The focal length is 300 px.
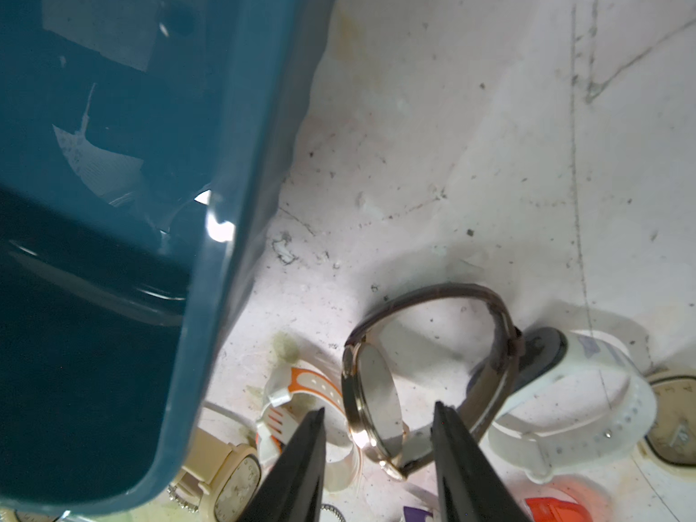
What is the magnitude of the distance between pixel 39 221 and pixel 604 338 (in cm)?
22.9

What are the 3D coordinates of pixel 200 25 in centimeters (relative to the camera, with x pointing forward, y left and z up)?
(9.0, 4.2, 6.3)

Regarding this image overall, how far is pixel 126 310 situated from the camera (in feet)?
0.435

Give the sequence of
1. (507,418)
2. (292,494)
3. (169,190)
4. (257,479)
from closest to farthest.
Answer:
1. (292,494)
2. (169,190)
3. (507,418)
4. (257,479)

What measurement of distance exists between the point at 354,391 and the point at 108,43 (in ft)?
0.417

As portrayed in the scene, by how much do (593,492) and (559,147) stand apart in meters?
0.177

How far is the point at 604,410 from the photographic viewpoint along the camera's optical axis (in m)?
0.133

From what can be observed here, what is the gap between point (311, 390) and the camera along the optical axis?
13.3cm

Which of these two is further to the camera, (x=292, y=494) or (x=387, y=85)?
(x=387, y=85)

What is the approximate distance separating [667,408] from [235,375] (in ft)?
0.623

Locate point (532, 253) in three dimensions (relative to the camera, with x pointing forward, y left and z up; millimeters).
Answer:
(105, -68, 3)

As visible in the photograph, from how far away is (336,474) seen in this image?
6.24 inches

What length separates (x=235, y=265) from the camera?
1.90 inches

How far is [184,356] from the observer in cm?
5.7

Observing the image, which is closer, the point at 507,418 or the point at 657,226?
the point at 657,226

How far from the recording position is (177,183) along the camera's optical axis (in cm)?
11.3

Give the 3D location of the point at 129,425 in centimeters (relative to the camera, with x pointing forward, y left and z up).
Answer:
(10.0, 6.5, -4.6)

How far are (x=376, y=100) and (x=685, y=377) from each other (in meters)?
0.156

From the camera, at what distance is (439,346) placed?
130mm

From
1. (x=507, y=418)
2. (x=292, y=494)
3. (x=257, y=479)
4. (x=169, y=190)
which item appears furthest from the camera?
(x=257, y=479)

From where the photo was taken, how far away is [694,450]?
0.103 meters

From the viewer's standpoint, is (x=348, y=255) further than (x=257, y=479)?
No
